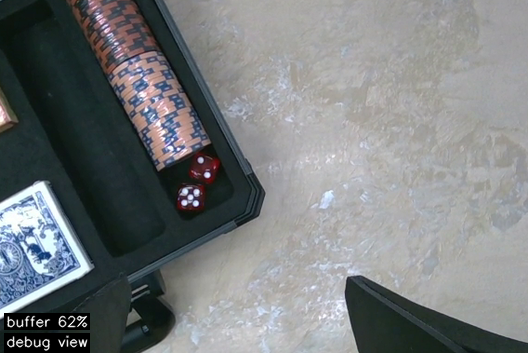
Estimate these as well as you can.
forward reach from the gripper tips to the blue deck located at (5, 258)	7cm.
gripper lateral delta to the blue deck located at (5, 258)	Left by 15cm.
